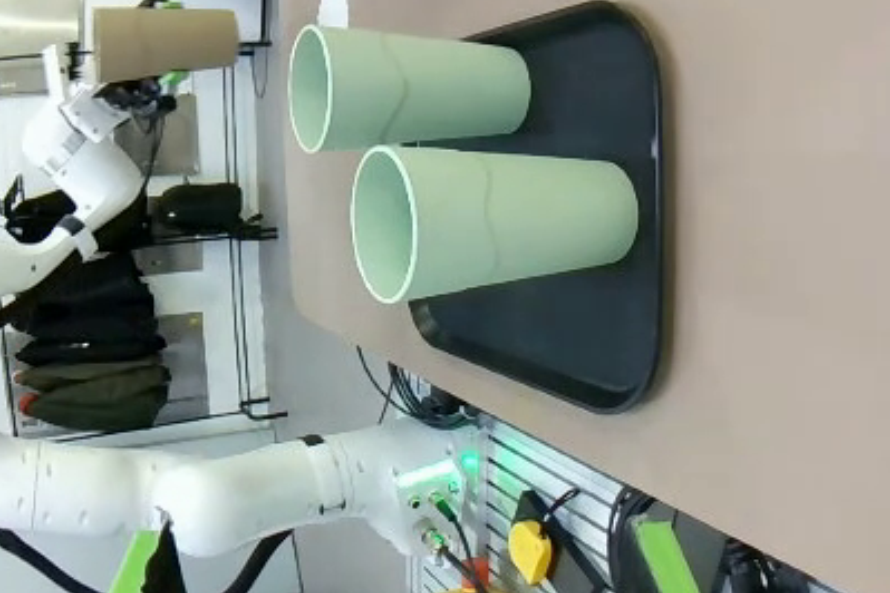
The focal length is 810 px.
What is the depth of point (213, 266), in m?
4.034
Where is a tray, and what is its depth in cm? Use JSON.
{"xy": [572, 337], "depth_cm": 55.6}
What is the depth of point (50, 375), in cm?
363.8
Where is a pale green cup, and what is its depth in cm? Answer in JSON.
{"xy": [449, 221], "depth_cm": 41.1}
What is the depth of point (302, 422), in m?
3.923
